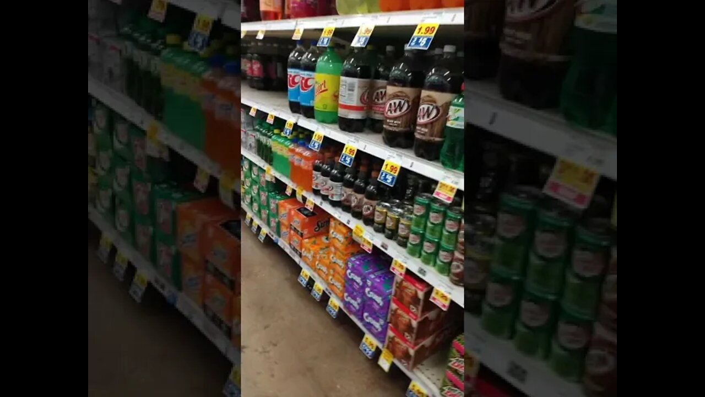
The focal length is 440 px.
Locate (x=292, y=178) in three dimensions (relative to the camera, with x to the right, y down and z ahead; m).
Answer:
(-0.36, -0.12, 2.64)

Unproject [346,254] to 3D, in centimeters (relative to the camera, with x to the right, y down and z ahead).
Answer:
(-3, 29, 228)

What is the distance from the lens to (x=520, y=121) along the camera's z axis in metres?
0.65

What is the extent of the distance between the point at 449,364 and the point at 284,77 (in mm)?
2308

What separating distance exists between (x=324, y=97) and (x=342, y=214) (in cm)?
60

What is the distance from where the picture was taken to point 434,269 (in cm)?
170

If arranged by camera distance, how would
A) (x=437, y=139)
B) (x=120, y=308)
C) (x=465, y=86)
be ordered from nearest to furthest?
(x=465, y=86), (x=120, y=308), (x=437, y=139)

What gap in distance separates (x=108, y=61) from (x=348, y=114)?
1343 millimetres

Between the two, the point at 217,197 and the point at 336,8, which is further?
the point at 336,8

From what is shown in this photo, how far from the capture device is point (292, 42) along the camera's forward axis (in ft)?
10.1

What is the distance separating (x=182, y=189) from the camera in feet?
3.24

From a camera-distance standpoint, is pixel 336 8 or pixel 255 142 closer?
pixel 336 8

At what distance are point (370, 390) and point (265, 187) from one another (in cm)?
154

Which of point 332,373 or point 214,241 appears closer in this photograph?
point 214,241

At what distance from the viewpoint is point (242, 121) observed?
3180 mm

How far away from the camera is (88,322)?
2.18 ft

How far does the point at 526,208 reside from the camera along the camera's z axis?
2.48 feet

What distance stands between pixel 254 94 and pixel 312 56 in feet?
2.76

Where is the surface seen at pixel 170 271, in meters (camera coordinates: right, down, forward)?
(-0.39, 0.16, 0.94)

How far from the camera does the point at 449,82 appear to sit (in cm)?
158

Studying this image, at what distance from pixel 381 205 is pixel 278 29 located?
1122 millimetres

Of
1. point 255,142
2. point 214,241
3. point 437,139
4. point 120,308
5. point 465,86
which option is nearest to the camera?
point 465,86

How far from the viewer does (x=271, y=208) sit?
2.95 metres
